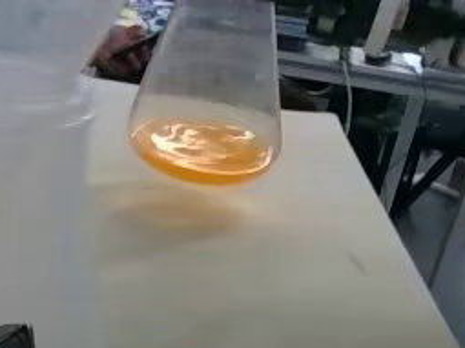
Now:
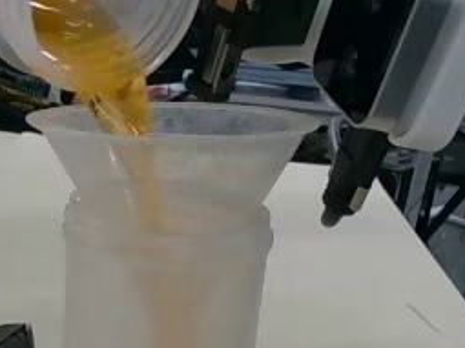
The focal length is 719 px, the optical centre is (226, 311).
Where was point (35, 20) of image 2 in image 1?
moved
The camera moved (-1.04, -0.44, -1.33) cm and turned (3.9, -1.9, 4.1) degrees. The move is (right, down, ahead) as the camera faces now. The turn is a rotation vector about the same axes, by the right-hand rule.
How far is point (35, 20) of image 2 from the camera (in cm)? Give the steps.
Same point in image 1: it moved, so can't triangulate
Depth: about 14.2 cm
